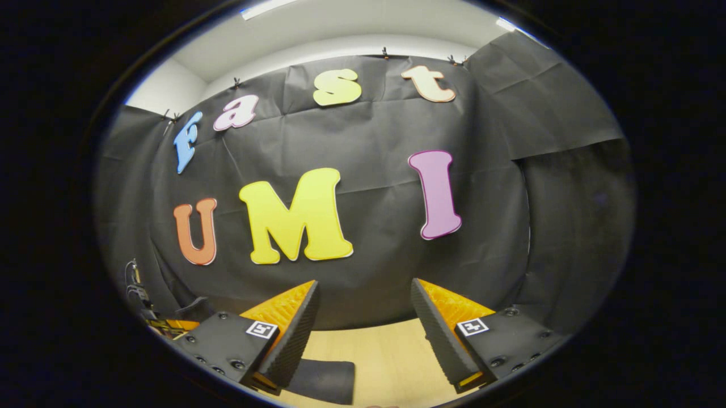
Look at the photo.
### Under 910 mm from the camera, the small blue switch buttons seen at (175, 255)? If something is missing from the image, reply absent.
absent

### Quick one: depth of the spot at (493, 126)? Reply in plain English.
The depth is 562 mm.

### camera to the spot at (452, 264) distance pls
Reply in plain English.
Somewhere near 571 mm.

